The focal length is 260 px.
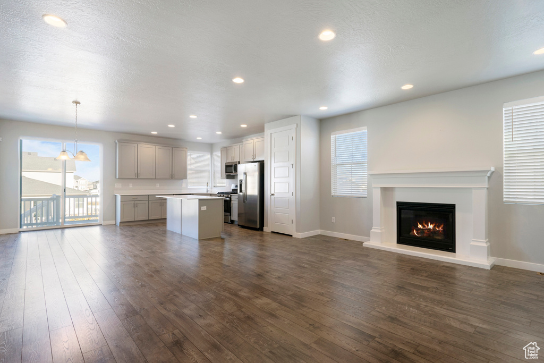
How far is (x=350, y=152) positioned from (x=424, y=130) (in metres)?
1.47

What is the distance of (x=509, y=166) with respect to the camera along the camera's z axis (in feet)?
12.2

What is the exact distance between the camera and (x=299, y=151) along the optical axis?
18.8 ft

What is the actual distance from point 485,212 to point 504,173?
2.02 feet

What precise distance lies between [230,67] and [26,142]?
643 centimetres

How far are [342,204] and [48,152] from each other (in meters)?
7.62

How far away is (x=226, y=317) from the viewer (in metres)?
2.30

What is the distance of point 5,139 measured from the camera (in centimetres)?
615

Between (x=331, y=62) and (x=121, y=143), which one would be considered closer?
(x=331, y=62)

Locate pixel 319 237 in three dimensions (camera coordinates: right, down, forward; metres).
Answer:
(1.05, 1.25, 5.79)

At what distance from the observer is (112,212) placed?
7637 millimetres

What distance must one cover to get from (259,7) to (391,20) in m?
1.25

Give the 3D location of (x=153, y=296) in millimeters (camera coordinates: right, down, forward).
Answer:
(-1252, 1215, 2738)

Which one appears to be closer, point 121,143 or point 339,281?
point 339,281

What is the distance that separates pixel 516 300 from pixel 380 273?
133 centimetres

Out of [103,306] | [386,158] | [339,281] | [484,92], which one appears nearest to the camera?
[103,306]

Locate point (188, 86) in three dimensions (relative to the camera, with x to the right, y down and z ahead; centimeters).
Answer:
(-133, -150, 411)

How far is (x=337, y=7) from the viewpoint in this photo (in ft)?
7.36

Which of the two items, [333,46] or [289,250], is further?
[289,250]

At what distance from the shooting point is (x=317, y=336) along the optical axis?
6.64 feet

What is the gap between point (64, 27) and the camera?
8.22 feet

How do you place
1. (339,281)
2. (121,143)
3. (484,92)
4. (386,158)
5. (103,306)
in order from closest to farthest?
(103,306), (339,281), (484,92), (386,158), (121,143)

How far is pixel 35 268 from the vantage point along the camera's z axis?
3621mm
